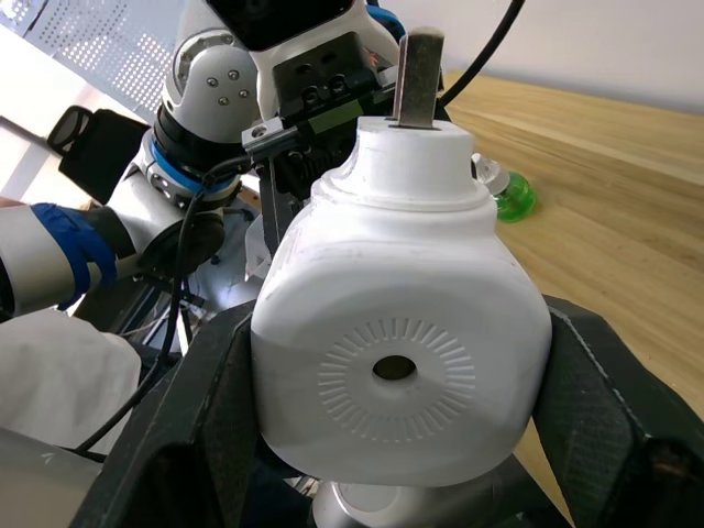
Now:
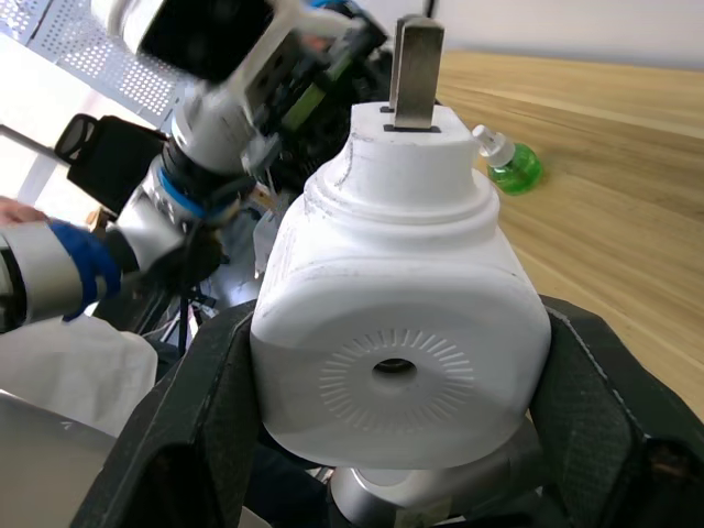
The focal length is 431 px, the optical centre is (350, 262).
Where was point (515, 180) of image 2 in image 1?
[508, 209]
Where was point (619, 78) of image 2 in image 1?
[615, 114]
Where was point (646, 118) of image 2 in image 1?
[639, 156]
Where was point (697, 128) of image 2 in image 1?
[688, 171]
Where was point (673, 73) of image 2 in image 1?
[666, 114]
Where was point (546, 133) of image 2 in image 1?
[541, 163]
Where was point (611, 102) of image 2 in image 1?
[605, 138]
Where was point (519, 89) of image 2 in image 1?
[516, 116]
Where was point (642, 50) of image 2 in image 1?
[638, 89]
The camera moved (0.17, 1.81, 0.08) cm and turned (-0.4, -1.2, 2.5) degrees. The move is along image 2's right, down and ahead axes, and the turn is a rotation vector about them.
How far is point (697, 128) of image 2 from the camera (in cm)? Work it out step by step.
Same point in image 1: (688, 171)
Lens distortion: too large to triangulate
Depth ≈ 32.8 cm
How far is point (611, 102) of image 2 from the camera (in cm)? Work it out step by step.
Same point in image 1: (605, 138)
Lens distortion: small
With the camera's turn undone = (605, 138) rotated by (0.4, 1.2, -2.5) degrees = (612, 122)
Parallax in y = 122 - 102 = 20 px
Pixels from centre = 122 - 262 = -140 px
Depth = (focal length * move down - pixels from centre * move ahead) / parallax = (431 * 1.81 - (-140) * 0.08) / 20 = (780.11 - (-11.2)) / 20 = 791.31 / 20 = 39.6 cm
